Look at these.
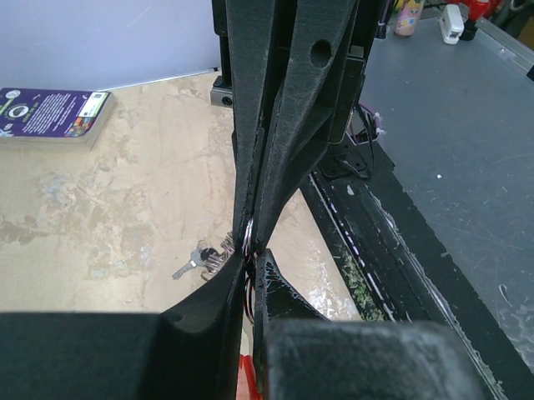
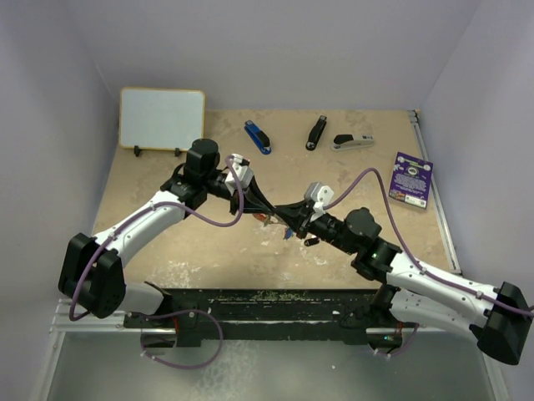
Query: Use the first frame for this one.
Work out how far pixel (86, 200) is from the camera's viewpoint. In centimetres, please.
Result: 45.8
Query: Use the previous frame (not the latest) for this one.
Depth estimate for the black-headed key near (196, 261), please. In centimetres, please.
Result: 40.6
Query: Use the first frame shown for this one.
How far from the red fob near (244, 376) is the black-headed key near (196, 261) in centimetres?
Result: 14.5
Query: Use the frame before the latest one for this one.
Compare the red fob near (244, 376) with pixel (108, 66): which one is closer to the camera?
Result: red fob near (244, 376)
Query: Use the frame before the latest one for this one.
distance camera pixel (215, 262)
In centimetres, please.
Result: 40.3
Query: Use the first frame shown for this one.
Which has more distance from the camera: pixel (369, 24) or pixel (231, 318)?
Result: pixel (369, 24)
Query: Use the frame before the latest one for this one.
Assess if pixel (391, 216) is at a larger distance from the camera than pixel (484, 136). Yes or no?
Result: no
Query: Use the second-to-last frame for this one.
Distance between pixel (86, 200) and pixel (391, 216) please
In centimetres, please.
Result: 42.9
